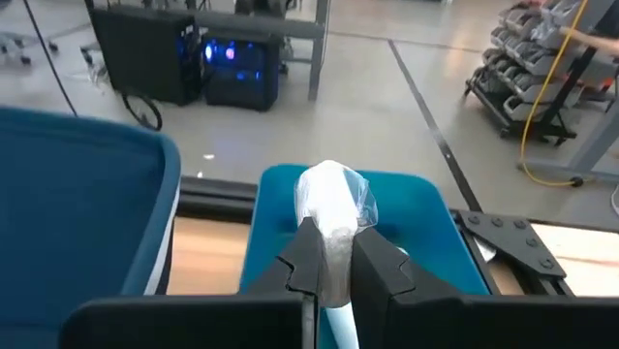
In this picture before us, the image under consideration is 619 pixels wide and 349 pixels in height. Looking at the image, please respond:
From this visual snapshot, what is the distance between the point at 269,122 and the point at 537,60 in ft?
5.775

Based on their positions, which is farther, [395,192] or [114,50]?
[114,50]

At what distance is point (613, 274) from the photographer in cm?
26.9

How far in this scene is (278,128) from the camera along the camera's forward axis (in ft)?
6.900

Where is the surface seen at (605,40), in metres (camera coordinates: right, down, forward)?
(1.400, -0.633, 1.495)

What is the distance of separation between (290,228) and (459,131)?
2.389 metres

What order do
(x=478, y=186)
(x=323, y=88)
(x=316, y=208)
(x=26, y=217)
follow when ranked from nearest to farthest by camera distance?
(x=316, y=208) < (x=26, y=217) < (x=478, y=186) < (x=323, y=88)

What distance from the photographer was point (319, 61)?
2451mm

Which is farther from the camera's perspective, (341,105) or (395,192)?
(341,105)

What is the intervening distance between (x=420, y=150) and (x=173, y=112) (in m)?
1.673

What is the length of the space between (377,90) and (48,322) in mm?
2837

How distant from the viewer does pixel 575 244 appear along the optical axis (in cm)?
29.4

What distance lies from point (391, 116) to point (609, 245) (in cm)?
220.6

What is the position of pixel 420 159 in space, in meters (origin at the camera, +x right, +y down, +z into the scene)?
(0.699, -0.093, 1.975)

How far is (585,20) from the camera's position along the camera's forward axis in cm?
157.7

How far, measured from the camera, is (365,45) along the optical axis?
3836 millimetres

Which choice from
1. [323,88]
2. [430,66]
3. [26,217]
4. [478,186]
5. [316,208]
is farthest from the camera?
[430,66]

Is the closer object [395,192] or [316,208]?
[316,208]

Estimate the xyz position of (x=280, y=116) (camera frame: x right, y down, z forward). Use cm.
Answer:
(-20.7, -40.9, 224.2)

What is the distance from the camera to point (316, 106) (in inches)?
95.47

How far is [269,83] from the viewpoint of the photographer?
2246 mm

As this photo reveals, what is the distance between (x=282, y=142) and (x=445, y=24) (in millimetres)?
3703

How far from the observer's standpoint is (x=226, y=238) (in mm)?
258
